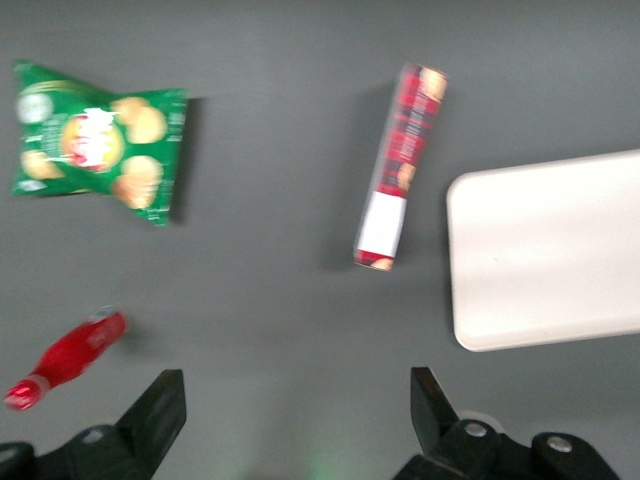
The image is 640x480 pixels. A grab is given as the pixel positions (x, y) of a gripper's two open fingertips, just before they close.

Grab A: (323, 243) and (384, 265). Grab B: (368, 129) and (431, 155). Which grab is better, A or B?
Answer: B

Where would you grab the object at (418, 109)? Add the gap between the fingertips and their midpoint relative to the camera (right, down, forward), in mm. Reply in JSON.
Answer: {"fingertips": [[369, 166], [413, 177]], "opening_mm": 57, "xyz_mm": [84, -89, 472]}

